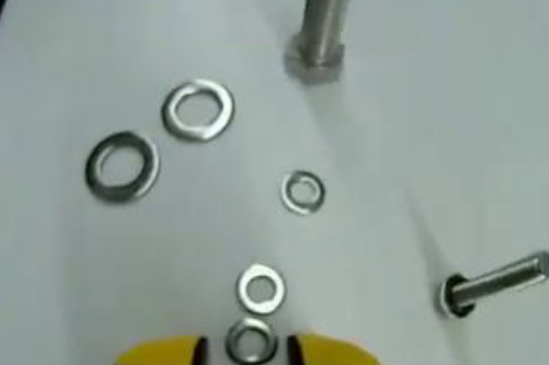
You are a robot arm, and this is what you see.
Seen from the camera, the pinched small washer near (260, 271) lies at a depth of 13 centimetres.
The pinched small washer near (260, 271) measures 2 centimetres across.
